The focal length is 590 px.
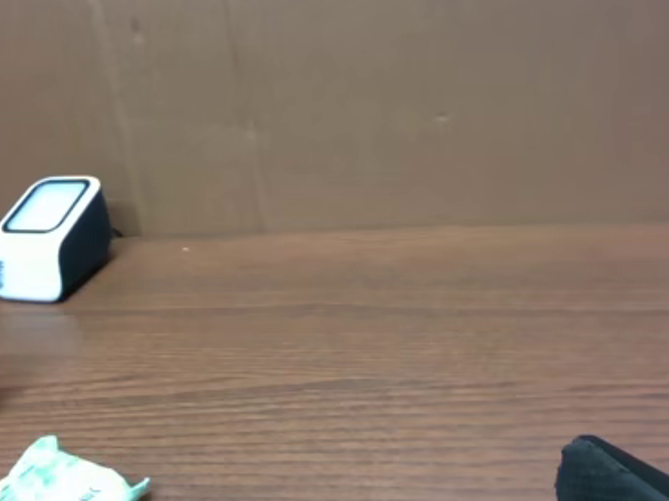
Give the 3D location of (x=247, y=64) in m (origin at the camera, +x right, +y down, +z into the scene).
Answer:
(-0.089, -0.188, 0.589)

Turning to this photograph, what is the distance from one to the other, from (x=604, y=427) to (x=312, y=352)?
0.644ft

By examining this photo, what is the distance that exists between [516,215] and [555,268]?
0.105 m

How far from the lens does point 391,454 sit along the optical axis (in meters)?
0.349

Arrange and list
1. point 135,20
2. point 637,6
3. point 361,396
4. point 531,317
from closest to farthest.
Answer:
point 361,396 → point 531,317 → point 637,6 → point 135,20

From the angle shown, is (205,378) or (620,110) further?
(620,110)

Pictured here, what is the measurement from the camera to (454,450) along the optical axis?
1.147 ft

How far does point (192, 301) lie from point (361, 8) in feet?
1.034

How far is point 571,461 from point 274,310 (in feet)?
1.384

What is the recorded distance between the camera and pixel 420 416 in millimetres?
377

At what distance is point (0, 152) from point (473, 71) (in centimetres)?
53.8

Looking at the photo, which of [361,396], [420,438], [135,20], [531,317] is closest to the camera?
[420,438]

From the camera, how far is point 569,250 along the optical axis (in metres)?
0.562

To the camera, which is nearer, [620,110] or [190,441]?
[190,441]

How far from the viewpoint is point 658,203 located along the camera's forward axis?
60.1 cm

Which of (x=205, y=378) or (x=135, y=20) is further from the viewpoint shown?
(x=135, y=20)

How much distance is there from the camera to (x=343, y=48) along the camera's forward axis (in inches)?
22.53

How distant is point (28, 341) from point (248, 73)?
0.331m

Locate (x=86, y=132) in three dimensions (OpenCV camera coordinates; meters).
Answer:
(-0.280, -0.134, 0.642)

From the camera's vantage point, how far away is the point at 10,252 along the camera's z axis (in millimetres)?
538

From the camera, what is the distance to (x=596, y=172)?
0.596 metres

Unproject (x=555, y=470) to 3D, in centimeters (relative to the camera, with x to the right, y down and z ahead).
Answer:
(11.8, 11.9, 33.2)

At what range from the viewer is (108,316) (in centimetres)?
52.1
